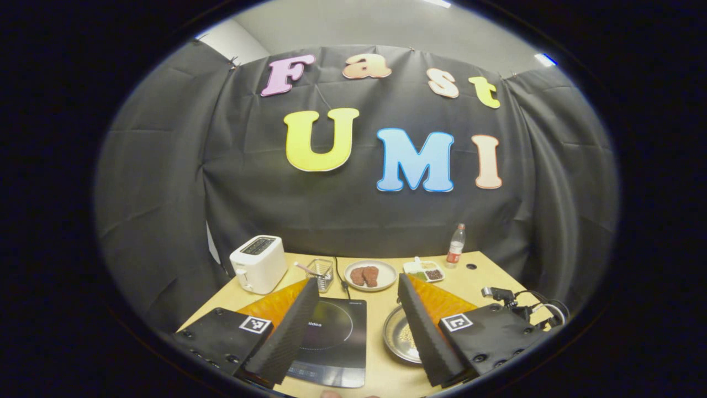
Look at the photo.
- Determine whether point column 364, row 231 is positioned at a distance of less than 1 metre from the camera.
(a) No
(b) Yes
- b
- Depth estimate for point column 415, row 129, please.
(a) 0.71 metres
(b) 1.16 metres
(c) 1.90 metres
(d) 0.44 metres
- a
- Along the camera's optical axis, how much farther is point column 336, row 241 than point column 364, row 271?
(a) 0.18 metres
(b) 0.09 metres
- a
- Need depth of point column 393, row 243 from the camera.
(a) 0.41 metres
(b) 0.83 metres
(c) 0.20 metres
- b
- How far into the scene is point column 239, row 222, counting from the camera?
(a) 0.82 metres
(b) 0.40 metres
(c) 0.19 metres
- a
- depth from camera for point column 402, row 167
(a) 0.39 metres
(b) 0.21 metres
(c) 0.75 metres
- c
